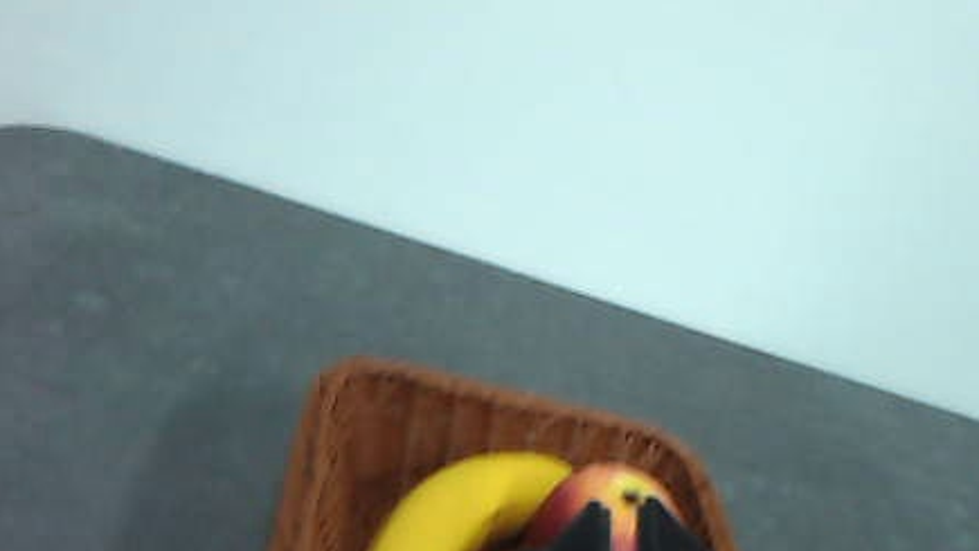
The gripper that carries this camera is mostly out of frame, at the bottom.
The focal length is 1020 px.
Check the distance from my fingertips to the yellow banana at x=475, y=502.
1: 15.7 cm 2: 67.5 cm 3: 139.9 cm 4: 32.6 cm
Answer: 4
How far should the end effector advance along its axis to be level with the basket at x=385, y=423?
1: 32.6 cm 2: 154.3 cm 3: 70.9 cm
Answer: 1
How much left-right adjustment before the fingers are lined up with the basket?
1: right: 11.4 cm 2: left: 11.4 cm
Answer: 2
